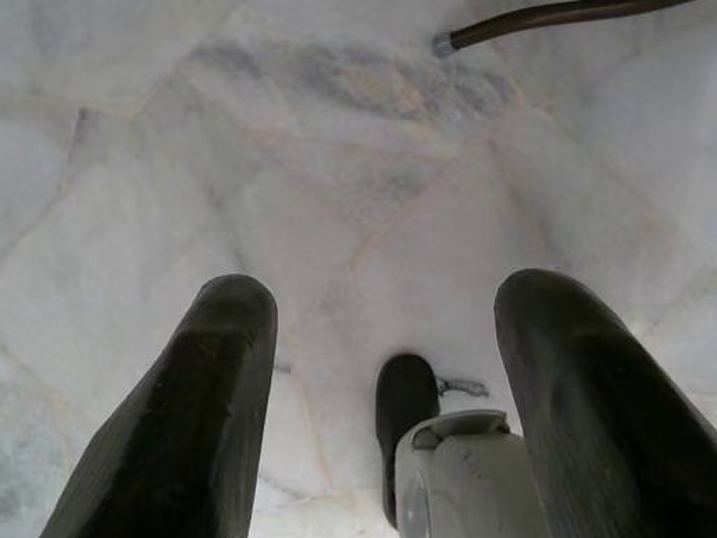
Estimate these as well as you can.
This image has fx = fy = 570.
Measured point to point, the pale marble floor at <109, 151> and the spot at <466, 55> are 0.438 meters apart.
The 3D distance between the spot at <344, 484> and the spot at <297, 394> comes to 0.114 meters.
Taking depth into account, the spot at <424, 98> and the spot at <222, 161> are 0.248 meters apart.
